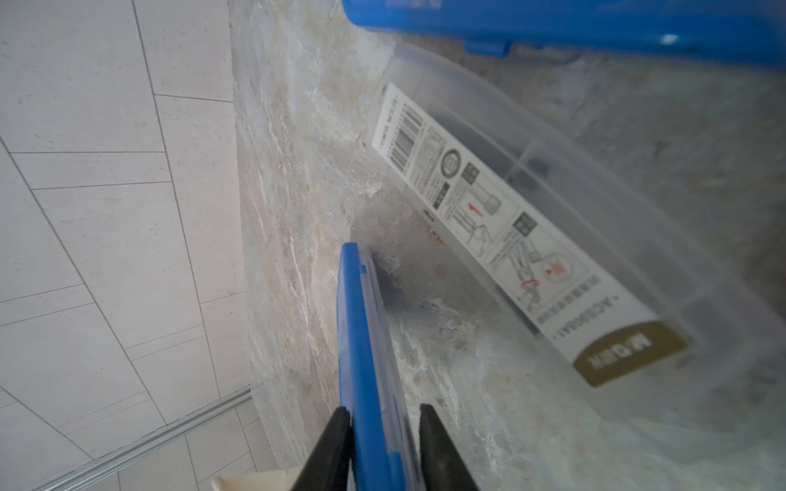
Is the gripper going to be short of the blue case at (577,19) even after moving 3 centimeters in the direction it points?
no
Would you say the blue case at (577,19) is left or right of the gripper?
right
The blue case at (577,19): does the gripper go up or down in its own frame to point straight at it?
up
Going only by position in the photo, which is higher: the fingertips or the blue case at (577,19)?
the blue case at (577,19)
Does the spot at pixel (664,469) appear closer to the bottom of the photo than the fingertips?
yes
